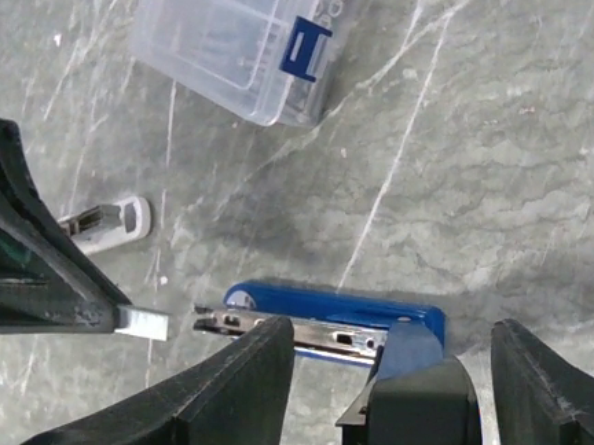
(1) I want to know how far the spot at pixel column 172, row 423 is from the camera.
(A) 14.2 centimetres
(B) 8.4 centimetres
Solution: B
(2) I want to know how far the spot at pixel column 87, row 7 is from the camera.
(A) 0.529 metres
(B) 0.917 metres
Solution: A
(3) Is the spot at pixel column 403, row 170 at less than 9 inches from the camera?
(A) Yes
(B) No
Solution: B
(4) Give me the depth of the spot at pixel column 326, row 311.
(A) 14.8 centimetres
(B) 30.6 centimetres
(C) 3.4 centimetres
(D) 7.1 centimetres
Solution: B
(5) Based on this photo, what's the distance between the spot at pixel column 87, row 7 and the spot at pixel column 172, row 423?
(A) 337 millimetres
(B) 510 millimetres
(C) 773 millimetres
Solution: B
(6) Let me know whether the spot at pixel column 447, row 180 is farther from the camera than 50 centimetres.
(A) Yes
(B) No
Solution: B
